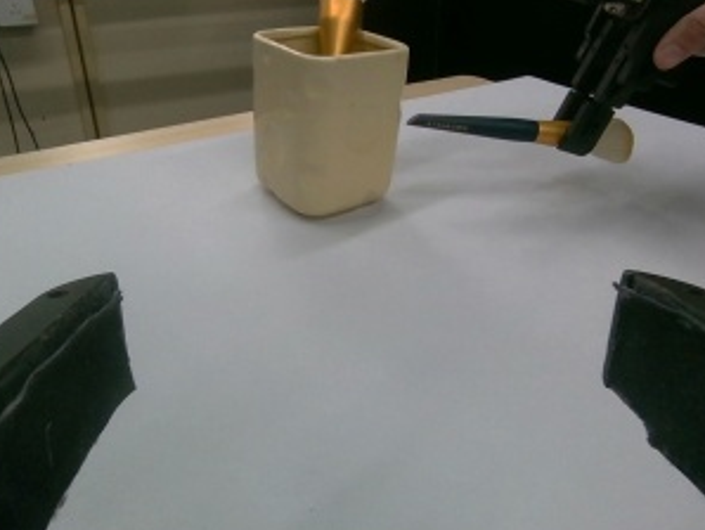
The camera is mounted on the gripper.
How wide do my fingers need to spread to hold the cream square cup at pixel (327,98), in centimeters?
9.7 cm.
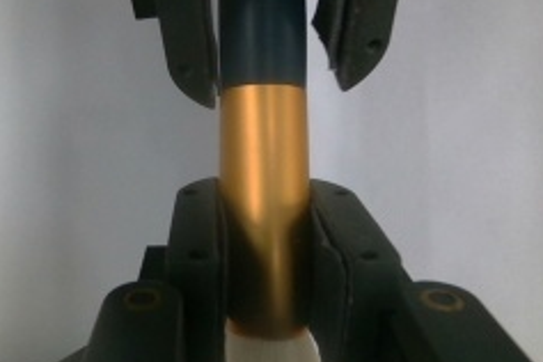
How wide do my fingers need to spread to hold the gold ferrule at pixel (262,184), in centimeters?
1.4 cm.
